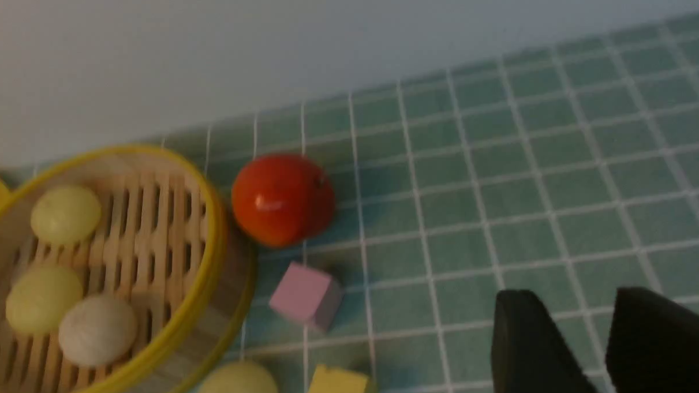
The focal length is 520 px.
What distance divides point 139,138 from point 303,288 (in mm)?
295

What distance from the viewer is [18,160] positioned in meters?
0.580

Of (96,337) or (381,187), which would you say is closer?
(96,337)

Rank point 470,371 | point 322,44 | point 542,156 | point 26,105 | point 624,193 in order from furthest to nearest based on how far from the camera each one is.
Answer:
point 26,105
point 322,44
point 542,156
point 624,193
point 470,371

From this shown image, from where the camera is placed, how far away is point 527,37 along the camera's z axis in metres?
0.471

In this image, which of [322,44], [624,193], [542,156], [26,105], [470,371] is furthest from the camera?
[26,105]

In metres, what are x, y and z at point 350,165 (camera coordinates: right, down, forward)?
(0.001, -0.027, 0.461)

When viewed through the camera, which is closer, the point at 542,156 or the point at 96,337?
the point at 96,337

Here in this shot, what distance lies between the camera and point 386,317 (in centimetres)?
37.1

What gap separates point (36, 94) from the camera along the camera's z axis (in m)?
0.503

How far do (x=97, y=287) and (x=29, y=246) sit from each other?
8.9cm

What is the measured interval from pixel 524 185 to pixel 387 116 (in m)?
0.146

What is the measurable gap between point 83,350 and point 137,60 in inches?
10.00

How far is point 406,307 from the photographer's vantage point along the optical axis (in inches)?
14.61

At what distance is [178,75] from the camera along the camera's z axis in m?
0.491

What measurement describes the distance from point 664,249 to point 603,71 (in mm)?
176

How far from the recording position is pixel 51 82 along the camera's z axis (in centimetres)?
49.1

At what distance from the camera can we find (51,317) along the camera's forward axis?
388mm

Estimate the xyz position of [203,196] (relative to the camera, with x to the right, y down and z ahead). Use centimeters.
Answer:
(-10.9, 0.0, 39.4)

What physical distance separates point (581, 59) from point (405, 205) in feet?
0.689

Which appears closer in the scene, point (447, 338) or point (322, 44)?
point (447, 338)

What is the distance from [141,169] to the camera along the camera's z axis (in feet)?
1.519

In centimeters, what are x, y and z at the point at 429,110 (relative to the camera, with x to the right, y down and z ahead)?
(7.3, -7.8, 47.5)
